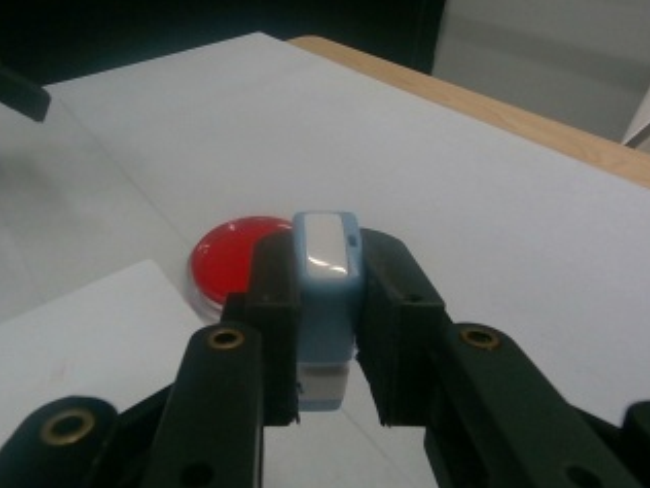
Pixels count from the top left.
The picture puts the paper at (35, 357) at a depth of 0.219m.
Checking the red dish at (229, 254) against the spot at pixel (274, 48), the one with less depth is the red dish at (229, 254).
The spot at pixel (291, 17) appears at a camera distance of 0.963m.
